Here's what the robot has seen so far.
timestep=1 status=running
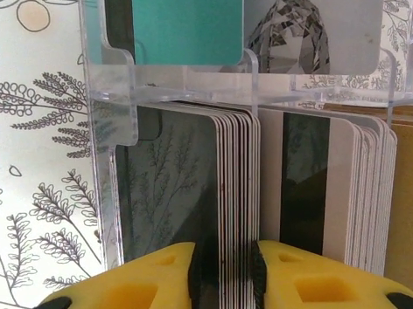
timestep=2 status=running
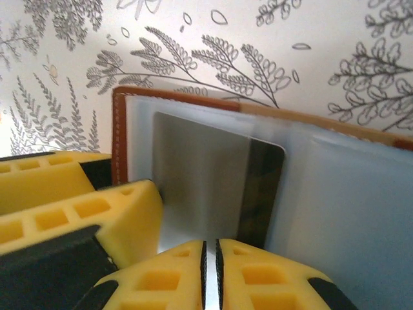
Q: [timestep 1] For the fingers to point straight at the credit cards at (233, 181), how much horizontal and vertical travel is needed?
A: 2 millimeters right and 24 millimeters up, then it's aligned.
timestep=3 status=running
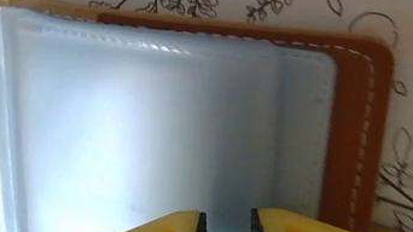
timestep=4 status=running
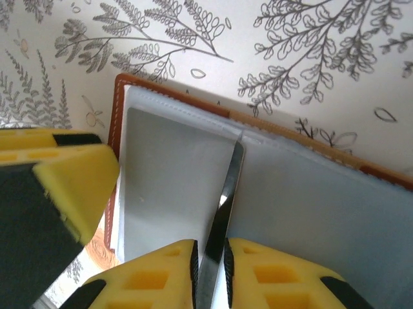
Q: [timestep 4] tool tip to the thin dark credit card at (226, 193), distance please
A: The thin dark credit card at (226, 193) is 22 millimeters away.
